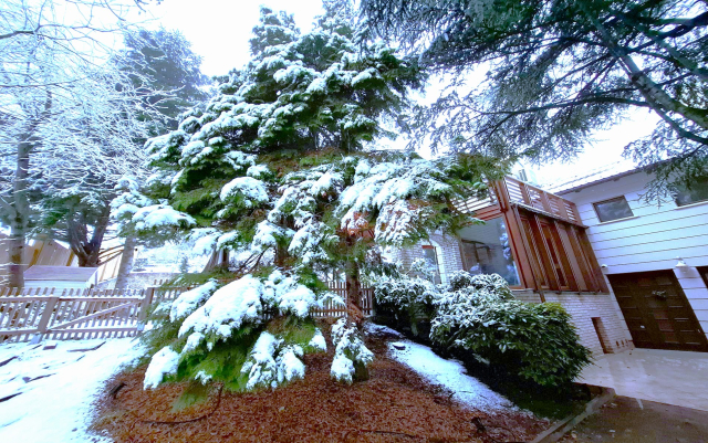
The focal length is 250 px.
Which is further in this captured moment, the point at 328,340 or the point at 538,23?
the point at 328,340

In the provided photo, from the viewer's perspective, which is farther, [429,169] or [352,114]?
[352,114]

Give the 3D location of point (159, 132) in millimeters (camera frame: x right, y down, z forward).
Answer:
(-5993, -2766, 7660)

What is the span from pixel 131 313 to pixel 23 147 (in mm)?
4212

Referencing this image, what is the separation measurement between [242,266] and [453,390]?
3466 mm

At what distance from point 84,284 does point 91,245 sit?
1.86 m

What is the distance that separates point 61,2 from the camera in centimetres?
282

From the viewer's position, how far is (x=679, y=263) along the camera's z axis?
6672mm

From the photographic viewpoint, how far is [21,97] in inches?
135

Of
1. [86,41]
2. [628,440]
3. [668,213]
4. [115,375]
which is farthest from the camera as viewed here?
[668,213]

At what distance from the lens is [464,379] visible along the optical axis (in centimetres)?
388

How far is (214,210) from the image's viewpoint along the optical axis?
354 cm

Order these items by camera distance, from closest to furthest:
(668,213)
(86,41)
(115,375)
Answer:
(86,41) → (115,375) → (668,213)

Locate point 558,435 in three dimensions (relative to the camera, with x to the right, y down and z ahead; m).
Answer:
(2.20, 2.31, 2.67)

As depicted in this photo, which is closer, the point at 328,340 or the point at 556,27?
the point at 556,27

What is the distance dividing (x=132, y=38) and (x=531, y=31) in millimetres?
5321

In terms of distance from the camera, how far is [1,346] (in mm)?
4879

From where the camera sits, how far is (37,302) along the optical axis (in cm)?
539

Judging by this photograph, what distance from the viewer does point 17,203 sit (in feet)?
21.8

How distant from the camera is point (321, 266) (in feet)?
10.7

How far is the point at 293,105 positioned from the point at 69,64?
3.05 m

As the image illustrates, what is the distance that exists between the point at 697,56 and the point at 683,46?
274mm

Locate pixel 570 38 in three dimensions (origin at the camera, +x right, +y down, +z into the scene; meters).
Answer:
(2.78, -2.36, 3.19)
